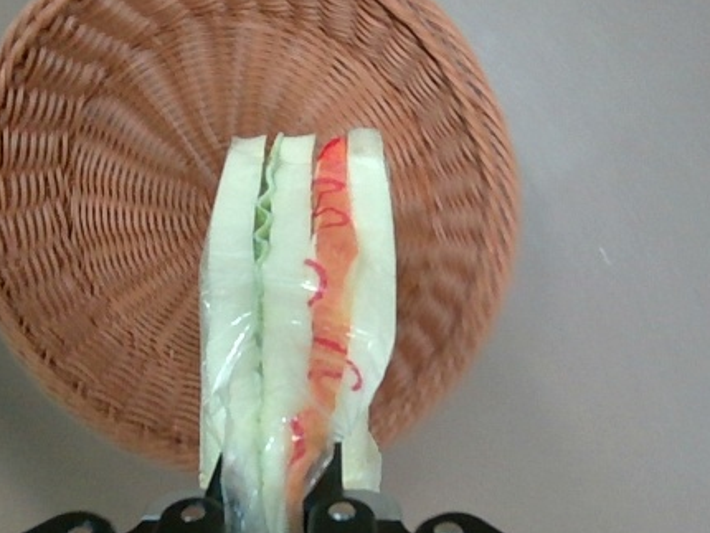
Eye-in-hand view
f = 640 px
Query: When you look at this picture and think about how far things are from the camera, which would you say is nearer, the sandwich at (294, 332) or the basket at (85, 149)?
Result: The sandwich.
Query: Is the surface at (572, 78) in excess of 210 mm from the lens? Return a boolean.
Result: True
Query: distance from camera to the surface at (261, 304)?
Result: Approx. 160 mm.
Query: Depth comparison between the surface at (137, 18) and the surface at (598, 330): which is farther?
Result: The surface at (598, 330).
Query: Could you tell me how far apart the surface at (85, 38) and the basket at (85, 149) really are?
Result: Approx. 64 mm.
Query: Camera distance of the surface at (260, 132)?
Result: Approx. 361 mm.
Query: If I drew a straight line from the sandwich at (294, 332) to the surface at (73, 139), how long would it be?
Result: Approx. 275 mm.
